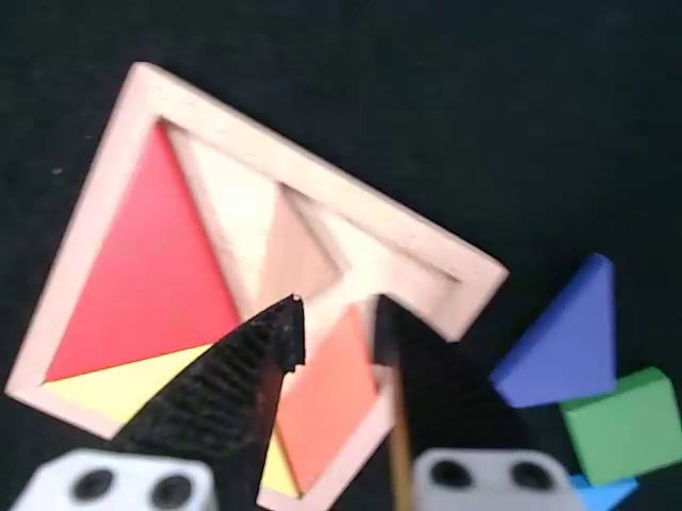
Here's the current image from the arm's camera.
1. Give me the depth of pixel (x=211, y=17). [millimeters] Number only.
132
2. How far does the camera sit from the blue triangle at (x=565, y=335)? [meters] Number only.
0.153
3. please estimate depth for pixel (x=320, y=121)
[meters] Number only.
0.140
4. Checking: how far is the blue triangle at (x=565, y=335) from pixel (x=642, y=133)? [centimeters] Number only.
6.5
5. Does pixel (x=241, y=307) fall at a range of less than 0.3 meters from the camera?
Yes.
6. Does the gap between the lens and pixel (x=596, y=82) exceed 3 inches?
Yes.
